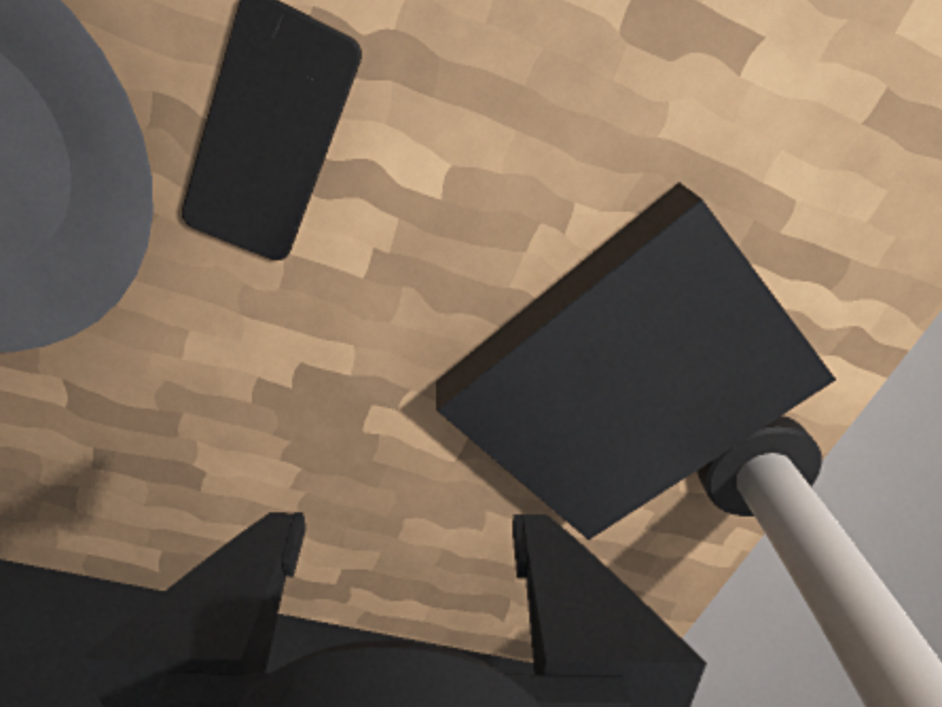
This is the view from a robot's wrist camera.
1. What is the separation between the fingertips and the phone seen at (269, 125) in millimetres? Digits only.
282
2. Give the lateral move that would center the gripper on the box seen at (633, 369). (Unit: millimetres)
right 130
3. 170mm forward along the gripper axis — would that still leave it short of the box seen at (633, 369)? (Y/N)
Y.
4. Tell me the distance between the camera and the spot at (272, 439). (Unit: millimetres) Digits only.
482
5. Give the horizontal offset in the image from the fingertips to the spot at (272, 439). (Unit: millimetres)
left 126
